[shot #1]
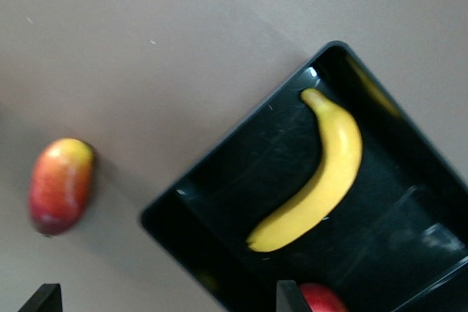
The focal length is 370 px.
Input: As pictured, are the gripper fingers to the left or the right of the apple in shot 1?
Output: left
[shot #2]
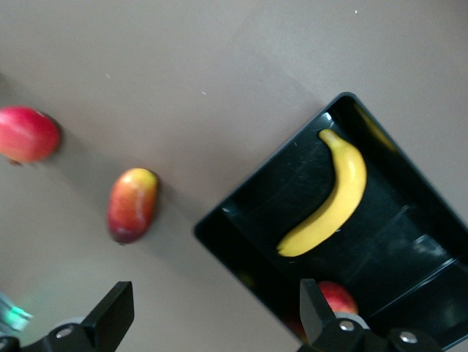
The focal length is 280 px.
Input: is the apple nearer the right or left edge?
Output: right
